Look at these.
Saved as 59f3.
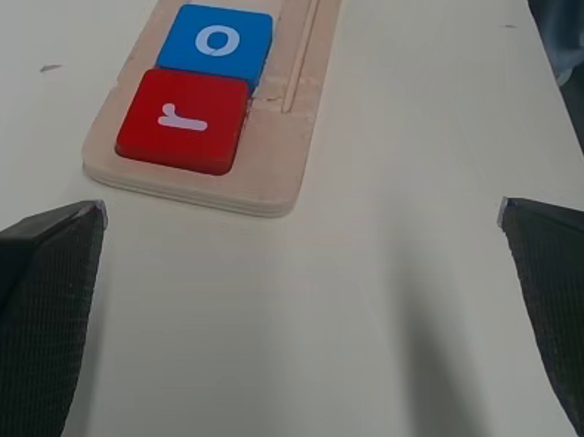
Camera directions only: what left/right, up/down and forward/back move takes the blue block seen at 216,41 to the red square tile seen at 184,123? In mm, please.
left: 7, down: 27, back: 21
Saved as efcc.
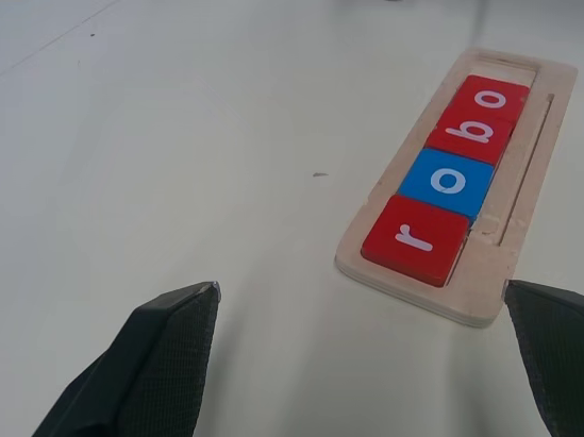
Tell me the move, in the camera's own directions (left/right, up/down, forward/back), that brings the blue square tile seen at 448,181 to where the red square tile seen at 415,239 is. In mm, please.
left: 17, down: 24, back: 18
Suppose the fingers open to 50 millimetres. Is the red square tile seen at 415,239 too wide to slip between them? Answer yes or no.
No.
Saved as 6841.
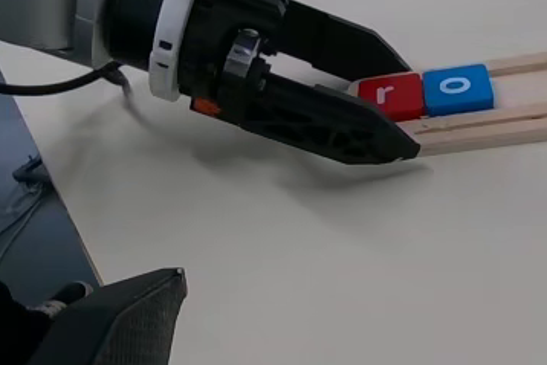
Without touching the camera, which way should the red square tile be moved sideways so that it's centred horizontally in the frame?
left
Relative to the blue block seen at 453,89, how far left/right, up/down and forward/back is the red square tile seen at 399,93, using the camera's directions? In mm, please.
left: 26, down: 1, forward: 6
